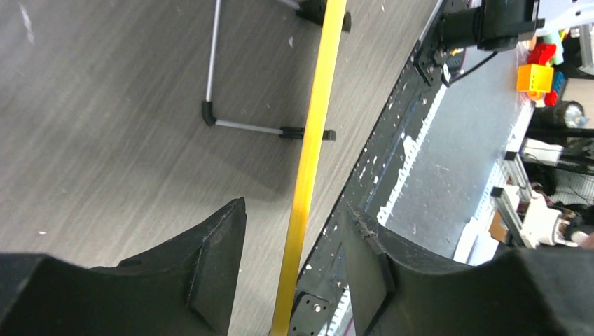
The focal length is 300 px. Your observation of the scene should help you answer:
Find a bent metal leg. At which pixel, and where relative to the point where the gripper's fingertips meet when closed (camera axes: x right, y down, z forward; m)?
(211,70), offset (-0.084, -0.119, 0.156)

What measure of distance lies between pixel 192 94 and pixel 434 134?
1.551 feet

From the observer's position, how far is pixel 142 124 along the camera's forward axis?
0.276 meters

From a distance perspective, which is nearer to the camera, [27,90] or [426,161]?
[27,90]

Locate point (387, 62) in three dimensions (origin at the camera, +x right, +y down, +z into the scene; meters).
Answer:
(0.143, -0.169, 0.476)

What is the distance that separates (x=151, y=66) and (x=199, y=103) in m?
0.053

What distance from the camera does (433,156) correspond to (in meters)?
0.599

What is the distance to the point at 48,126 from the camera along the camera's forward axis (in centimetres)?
23.5

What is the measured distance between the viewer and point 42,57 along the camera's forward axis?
22.7 cm

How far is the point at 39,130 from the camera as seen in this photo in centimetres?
23.3

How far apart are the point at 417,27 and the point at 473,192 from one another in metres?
0.438

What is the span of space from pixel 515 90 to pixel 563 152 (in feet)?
10.670

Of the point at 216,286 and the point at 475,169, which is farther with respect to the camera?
the point at 475,169

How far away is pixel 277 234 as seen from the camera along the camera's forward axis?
1.281 feet

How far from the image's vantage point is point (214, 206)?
1.089 ft

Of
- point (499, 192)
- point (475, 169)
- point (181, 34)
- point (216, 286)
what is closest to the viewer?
point (216, 286)

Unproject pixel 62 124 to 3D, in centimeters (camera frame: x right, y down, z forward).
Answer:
(-18.8, -3.6, 24.1)

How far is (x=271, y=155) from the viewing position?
36.7 centimetres
